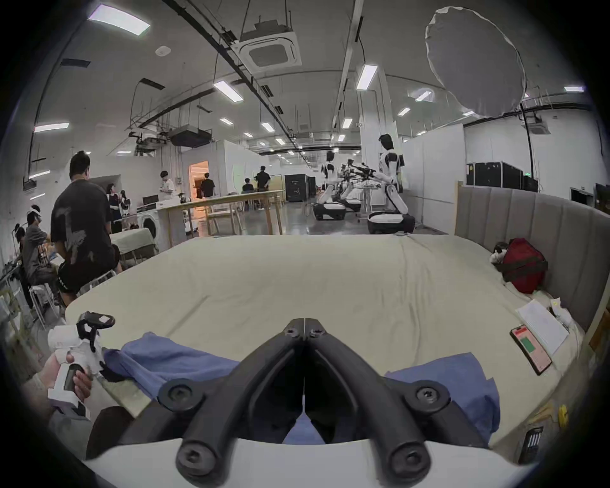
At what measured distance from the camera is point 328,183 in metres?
3.704

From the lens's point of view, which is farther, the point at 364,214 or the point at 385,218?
the point at 364,214

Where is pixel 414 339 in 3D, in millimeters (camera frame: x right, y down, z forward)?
(228, 199, 297)

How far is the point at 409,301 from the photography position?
0.426 m

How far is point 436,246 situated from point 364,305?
683 millimetres

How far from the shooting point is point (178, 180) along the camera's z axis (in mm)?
6212

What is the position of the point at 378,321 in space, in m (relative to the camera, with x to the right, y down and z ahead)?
(0.170, 0.179, 0.370)

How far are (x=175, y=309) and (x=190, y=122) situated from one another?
8925mm

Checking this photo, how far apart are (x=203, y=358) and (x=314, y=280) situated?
16.00 inches

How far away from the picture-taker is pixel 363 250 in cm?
83.3

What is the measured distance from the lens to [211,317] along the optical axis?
0.401 m

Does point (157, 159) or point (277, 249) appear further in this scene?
point (157, 159)

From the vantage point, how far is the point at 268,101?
6257mm

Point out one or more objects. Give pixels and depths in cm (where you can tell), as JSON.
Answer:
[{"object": "grey headboard", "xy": [544, 224]}, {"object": "phone", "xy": [530, 348]}, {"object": "red bag", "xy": [523, 264]}, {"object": "shirt", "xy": [172, 359], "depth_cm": 24.0}]

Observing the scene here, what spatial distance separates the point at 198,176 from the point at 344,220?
6.597 m

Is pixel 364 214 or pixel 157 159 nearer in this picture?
pixel 364 214

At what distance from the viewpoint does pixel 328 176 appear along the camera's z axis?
3.626 m

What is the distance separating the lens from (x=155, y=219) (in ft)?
6.600
